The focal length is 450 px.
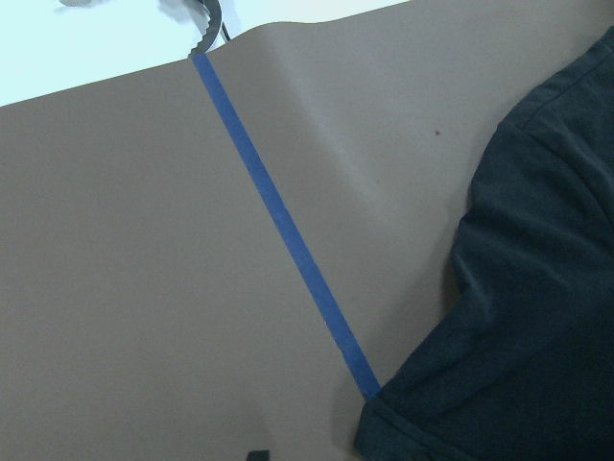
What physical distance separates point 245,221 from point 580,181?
8.19 inches

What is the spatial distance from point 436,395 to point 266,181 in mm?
147

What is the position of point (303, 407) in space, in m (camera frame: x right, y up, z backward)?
(-0.002, -0.083, -0.213)

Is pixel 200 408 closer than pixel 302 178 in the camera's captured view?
Yes

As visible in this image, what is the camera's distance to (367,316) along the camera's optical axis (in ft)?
0.773

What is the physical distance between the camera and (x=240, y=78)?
295 millimetres

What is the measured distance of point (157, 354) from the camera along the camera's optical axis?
8.51 inches

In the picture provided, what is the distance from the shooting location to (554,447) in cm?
21.6

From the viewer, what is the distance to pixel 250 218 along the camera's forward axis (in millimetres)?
253

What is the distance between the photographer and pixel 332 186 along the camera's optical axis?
267mm

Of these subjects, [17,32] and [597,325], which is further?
[17,32]

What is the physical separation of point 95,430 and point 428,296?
176 mm

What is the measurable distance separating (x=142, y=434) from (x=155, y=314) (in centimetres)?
5.5

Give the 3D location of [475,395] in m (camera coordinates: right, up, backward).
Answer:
(0.083, -0.080, -0.220)

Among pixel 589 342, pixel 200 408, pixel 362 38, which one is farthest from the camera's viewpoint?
pixel 362 38

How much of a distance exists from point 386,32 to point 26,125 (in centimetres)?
24.9

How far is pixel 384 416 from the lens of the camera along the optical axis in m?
0.210

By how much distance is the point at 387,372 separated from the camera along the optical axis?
0.225 metres

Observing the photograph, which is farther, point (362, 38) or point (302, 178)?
point (362, 38)

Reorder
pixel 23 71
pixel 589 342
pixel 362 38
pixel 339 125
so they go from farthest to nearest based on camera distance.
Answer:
pixel 23 71
pixel 362 38
pixel 339 125
pixel 589 342

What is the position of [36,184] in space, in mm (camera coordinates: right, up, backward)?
(-150, 27, -247)

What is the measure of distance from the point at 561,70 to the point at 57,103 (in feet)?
1.137

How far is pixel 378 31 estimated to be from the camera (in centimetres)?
32.9
